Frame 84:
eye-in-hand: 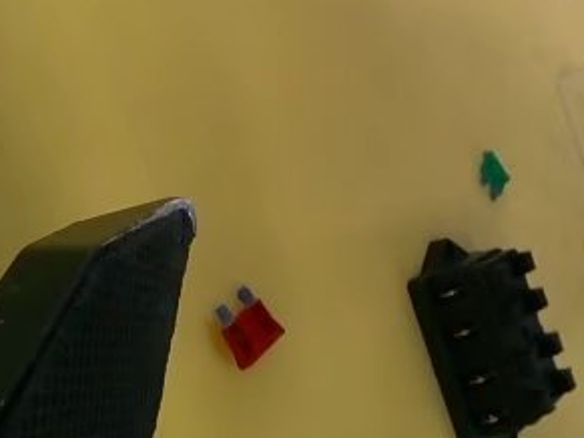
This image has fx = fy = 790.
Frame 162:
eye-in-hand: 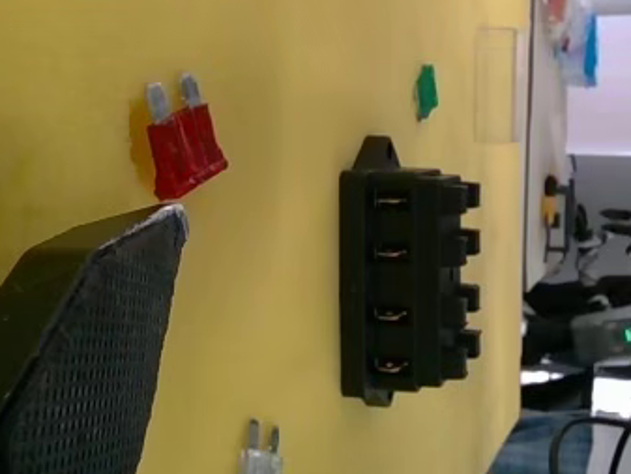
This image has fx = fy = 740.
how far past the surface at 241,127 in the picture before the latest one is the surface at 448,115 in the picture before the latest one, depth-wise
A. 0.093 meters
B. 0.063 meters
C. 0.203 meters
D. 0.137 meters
A
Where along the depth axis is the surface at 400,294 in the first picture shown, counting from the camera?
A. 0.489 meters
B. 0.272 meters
B
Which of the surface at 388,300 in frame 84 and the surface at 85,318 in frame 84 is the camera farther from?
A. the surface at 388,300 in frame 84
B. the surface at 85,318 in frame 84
A
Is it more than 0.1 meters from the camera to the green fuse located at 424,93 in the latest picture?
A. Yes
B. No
A
